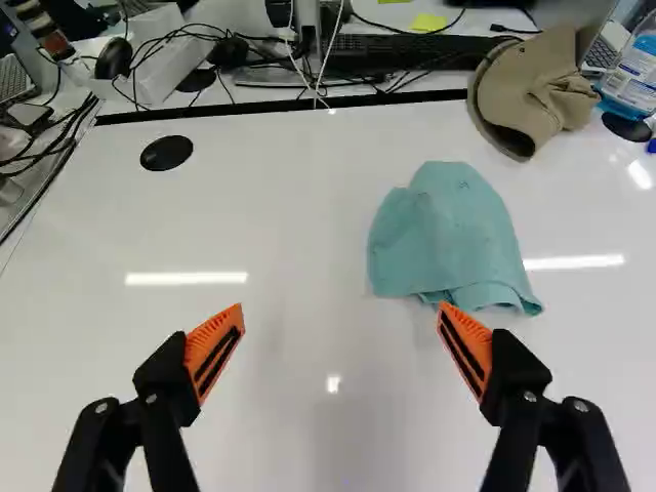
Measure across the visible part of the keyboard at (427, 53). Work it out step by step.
Actual span ≈ 30.3 cm
Edge pixels: (330, 53), (486, 53)
Apparent span = 486 − 330 = 156 px
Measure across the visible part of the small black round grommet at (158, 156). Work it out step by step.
Actual span ≈ 8.7 cm
Edge pixels: (140, 162), (192, 145)
Apparent span = √((192 − 140)² + (162 − 145)²) = 55 px
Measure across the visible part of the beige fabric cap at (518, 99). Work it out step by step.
Actual span ≈ 20.1 cm
Edge pixels: (472, 117), (581, 76)
Apparent span = √((581 − 472)² + (117 − 76)²) = 116 px
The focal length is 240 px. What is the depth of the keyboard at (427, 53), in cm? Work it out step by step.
Distance = focal length × actual span ÷ apparent span = 240 × 30.3 ÷ 156 = 46.6 cm
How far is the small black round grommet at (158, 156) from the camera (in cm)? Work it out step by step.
Distance = focal length × actual span ÷ apparent span = 240 × 8.7 ÷ 55 = 38.0 cm
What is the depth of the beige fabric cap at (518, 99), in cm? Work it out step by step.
Distance = focal length × actual span ÷ apparent span = 240 × 20.1 ÷ 116 = 41.6 cm
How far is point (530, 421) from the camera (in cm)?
9.2
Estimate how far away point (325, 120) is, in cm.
43.4
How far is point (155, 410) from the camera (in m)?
0.098
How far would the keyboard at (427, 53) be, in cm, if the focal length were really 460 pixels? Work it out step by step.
Distance = focal length × actual span ÷ apparent span = 460 × 30.3 ÷ 156 = 89.3 cm
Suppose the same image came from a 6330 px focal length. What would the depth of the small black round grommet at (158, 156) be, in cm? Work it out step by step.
Distance = focal length × actual span ÷ apparent span = 6330 × 8.7 ÷ 55 = 1001.3 cm
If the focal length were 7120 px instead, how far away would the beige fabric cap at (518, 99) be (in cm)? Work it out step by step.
Distance = focal length × actual span ÷ apparent span = 7120 × 20.1 ÷ 116 = 1233.7 cm
